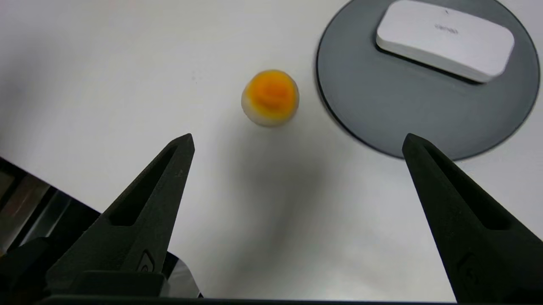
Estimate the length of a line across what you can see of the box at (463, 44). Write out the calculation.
Physical size: about 13.8 cm
Opposite edges: (383, 17), (508, 60)
Apparent size = sqrt((508 - 383)^2 + (60 - 17)^2) = 132 px
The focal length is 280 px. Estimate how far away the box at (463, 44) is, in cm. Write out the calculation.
Depth = focal length * physical size / apparent size = 280 * 13.8 / 132 = 29.3 cm
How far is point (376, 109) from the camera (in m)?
0.314
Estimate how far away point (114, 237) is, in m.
0.074
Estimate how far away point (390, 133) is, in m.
0.303
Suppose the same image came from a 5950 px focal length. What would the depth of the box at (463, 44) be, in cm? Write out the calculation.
Depth = focal length * physical size / apparent size = 5950 * 13.8 / 132 = 622.0 cm
